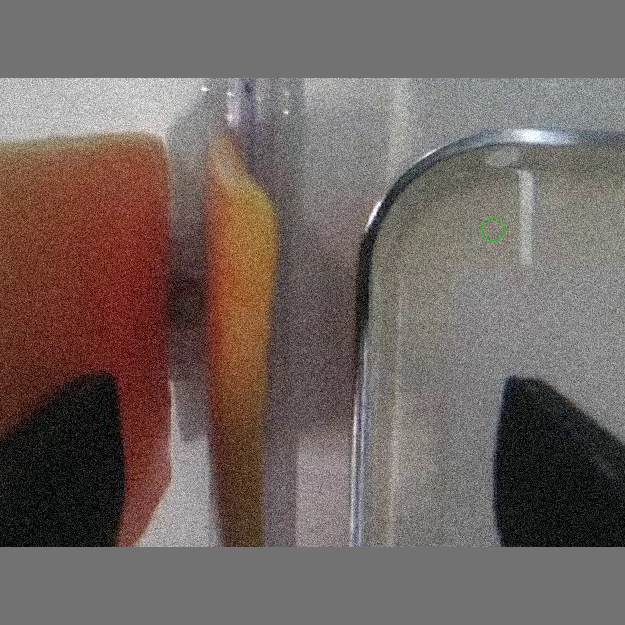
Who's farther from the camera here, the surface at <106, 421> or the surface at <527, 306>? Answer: the surface at <527, 306>
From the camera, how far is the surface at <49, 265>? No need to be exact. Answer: approx. 10 centimeters
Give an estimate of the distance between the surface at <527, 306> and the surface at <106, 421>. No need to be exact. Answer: approx. 11 centimeters
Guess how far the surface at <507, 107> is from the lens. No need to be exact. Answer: approx. 17 centimeters
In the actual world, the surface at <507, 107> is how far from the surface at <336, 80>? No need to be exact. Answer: approx. 4 centimeters
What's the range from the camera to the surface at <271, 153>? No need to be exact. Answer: approx. 18 centimeters
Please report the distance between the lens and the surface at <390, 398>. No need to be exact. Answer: approx. 20 centimeters
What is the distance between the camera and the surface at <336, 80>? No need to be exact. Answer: approx. 17 centimeters
